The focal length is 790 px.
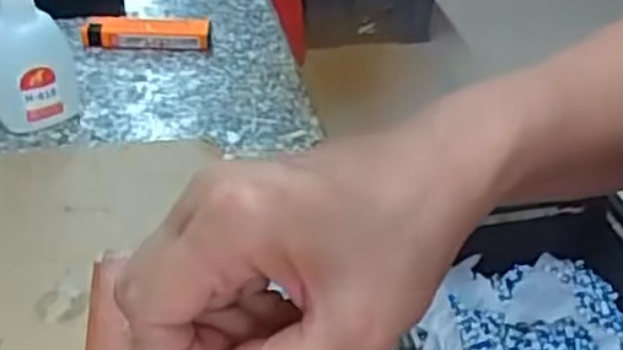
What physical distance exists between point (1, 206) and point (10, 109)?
71 mm

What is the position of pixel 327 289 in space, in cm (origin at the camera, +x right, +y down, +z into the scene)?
(0.5, 3.4, 23.6)

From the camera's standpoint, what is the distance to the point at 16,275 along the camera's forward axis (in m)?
0.339

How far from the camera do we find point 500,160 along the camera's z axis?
0.851 ft

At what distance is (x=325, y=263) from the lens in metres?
0.233

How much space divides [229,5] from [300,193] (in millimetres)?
348

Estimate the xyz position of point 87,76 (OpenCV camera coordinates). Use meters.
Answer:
(-0.135, -0.059, 0.473)

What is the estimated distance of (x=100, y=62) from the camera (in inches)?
19.14

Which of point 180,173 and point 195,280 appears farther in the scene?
point 180,173

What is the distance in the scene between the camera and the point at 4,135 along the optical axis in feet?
1.384

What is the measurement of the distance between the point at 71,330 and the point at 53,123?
0.148 metres

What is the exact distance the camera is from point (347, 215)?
0.766 ft

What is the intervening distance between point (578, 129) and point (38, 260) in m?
0.231

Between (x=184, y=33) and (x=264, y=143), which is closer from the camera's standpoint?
(x=264, y=143)

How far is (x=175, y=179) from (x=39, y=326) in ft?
0.345

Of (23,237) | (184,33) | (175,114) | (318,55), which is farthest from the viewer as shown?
(318,55)

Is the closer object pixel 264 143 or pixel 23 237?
pixel 23 237

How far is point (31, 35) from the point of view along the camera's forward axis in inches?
15.93

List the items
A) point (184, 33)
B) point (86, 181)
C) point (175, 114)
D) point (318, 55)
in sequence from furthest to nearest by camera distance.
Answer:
point (318, 55)
point (184, 33)
point (175, 114)
point (86, 181)

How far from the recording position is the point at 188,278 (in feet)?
0.766

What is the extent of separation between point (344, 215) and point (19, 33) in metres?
0.246

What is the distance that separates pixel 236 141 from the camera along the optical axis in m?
0.429

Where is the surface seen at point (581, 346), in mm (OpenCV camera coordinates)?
(346, 220, 1012)
